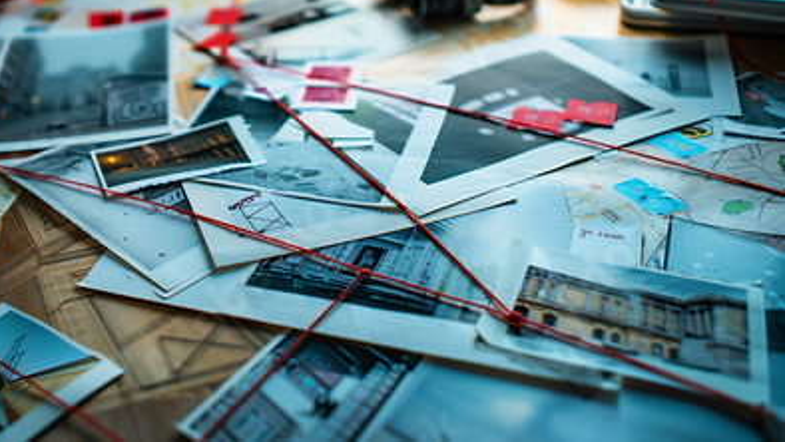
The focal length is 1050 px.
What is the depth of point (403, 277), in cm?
48.9
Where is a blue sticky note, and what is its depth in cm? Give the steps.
Location: (650, 196)
Edge pixels: (616, 184), (686, 208)
Size in pixels = √((686 - 616)² + (208 - 184)²) = 74 px
Real size ≈ 3.6 cm
Depth = focal length · real size / size in pixels = 1050 · 3.6 / 74 = 51.1 cm
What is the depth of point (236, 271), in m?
0.50
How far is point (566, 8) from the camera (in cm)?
67.0
